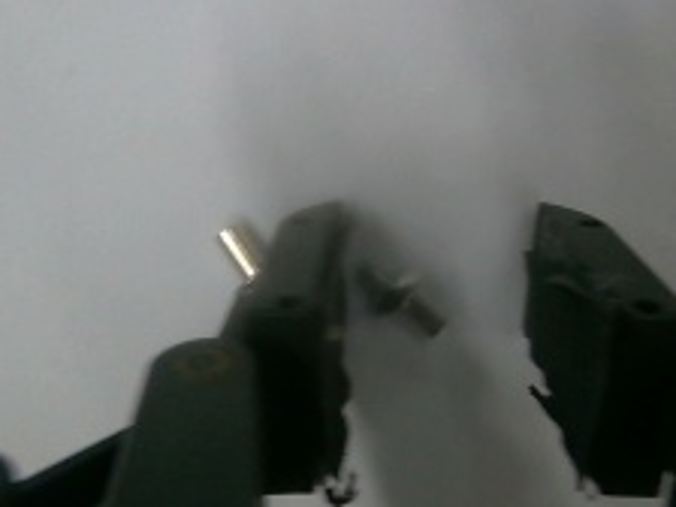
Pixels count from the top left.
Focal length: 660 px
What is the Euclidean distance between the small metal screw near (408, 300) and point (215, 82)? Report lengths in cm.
4.8
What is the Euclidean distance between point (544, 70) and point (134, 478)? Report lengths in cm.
8.3
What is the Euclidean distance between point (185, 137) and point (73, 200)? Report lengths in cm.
2.2
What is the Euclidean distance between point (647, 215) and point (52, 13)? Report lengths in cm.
10.2
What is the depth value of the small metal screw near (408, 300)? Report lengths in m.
0.111
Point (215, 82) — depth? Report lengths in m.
0.106
